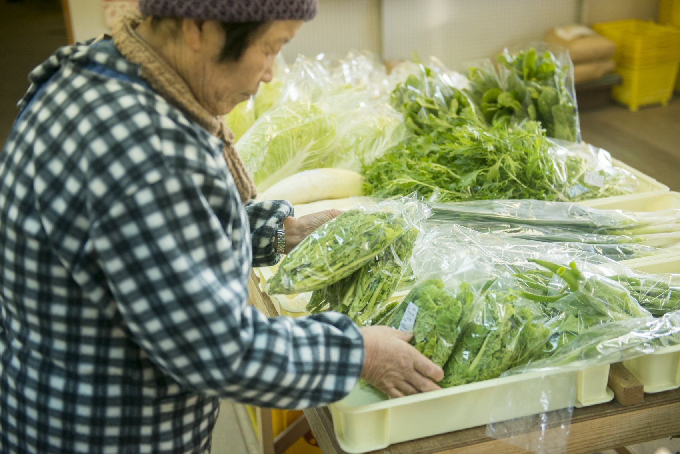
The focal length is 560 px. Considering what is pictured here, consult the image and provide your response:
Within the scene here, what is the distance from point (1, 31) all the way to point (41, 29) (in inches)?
25.7

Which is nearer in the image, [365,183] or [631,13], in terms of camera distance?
[365,183]

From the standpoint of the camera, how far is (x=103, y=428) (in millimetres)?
876

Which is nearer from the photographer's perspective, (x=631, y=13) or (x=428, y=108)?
(x=428, y=108)

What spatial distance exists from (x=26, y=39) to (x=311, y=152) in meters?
8.66

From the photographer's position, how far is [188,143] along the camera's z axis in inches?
30.3

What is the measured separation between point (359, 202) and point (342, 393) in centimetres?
73

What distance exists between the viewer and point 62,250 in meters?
0.76

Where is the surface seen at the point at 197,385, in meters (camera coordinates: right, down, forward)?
(-0.20, 0.23, 0.80)

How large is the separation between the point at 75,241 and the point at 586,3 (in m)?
5.41

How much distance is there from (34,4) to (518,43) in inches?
440

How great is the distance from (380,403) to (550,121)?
1.70 m

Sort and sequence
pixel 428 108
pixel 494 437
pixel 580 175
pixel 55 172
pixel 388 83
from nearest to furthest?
pixel 55 172 → pixel 494 437 → pixel 580 175 → pixel 428 108 → pixel 388 83

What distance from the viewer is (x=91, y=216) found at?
2.39ft

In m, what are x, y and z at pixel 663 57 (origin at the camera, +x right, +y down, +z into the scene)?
(2.61, -1.37, 4.51)

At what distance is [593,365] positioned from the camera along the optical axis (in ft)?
3.45

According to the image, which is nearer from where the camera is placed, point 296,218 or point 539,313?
point 539,313

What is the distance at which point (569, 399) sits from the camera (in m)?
1.10

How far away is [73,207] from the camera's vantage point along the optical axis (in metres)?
0.75

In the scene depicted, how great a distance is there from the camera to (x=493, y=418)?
107 cm

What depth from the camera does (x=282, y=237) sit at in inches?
52.7

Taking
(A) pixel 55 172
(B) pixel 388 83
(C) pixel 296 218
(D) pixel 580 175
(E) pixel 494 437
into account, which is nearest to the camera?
(A) pixel 55 172

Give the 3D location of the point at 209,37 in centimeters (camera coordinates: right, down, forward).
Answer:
(-18, -27, 78)
